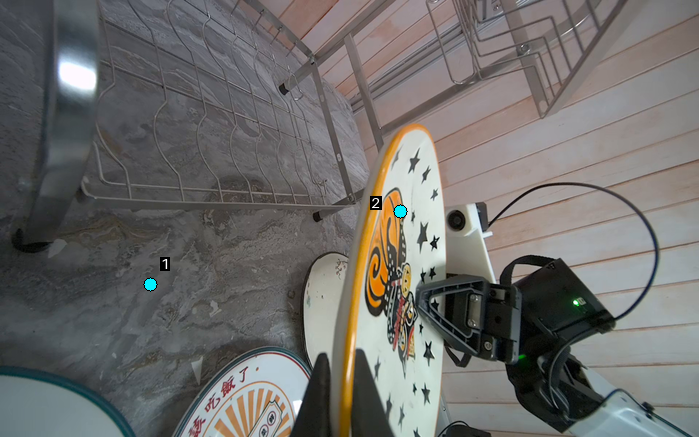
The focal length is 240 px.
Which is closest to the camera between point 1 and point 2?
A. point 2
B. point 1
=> A.
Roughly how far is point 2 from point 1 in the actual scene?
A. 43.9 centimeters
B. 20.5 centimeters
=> B.
